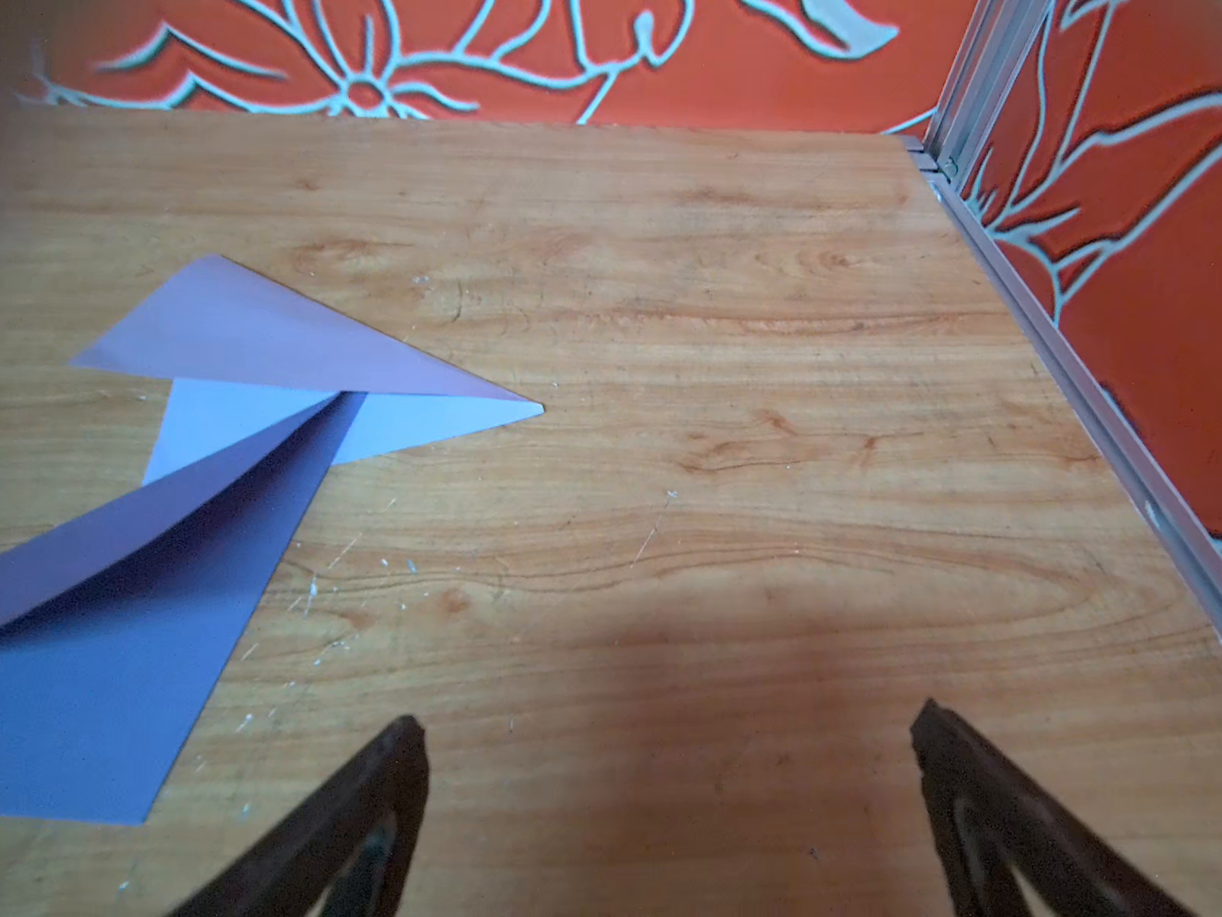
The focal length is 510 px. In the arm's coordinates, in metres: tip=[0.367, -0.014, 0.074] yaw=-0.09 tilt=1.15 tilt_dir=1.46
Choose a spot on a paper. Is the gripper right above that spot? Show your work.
Paper: at (101, 622)
Where the gripper would land: (664, 793)
Error right in the picture ≈ -0.175 m
Error up in the picture ≈ 0.038 m
Picture right, in the arm's axes = (cos(yaw), sin(yaw)) = (cos(-0.09), sin(-0.09)) = (0.996, -0.090)
Picture up, in the arm's axes = (-sin(yaw), cos(yaw)) = (0.090, 0.996)
Move = error right × picture right + error up × picture up = -0.175 × (0.996, -0.090) + 0.038 × (0.090, 0.996) = (-0.171, 0.054) m
New position = tip + move = (0.367, -0.014) + (-0.171, 0.054) = (0.196, 0.040) m
Length of the move = √((-0.171)² + 0.054²) = 0.179 m
Lined up (within 0.02 m)? 0.179 ≥ 0.02, so no
